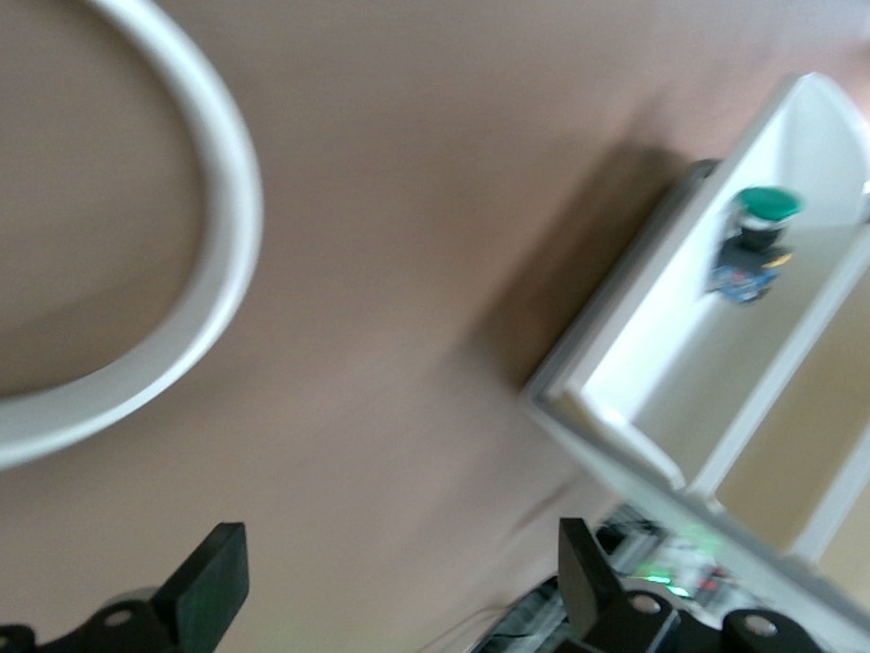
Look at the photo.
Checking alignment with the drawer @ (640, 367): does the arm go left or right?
right
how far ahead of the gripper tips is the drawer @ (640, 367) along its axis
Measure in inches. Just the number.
10.1
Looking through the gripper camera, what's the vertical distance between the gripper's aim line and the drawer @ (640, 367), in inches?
0.5 up
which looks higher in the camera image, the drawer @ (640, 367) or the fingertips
the drawer @ (640, 367)
